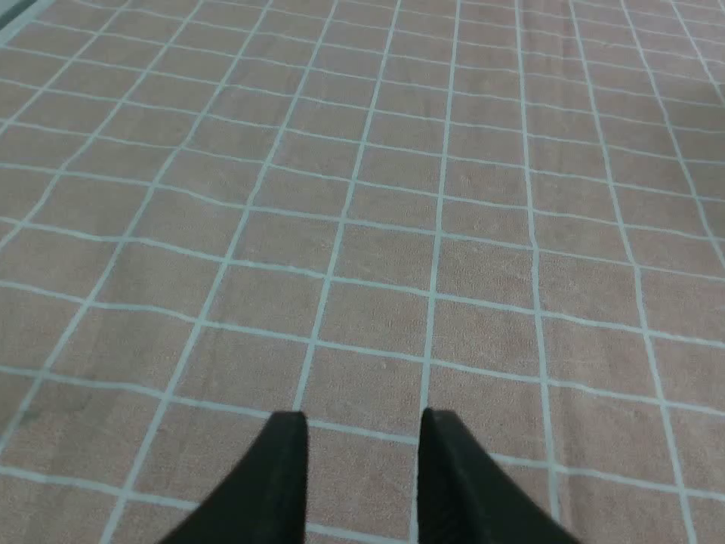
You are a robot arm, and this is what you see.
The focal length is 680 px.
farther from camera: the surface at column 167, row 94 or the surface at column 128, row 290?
The surface at column 167, row 94.
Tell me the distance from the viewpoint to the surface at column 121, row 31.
0.470 m.
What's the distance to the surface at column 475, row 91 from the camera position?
0.461 m.
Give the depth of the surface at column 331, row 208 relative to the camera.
0.350 m.
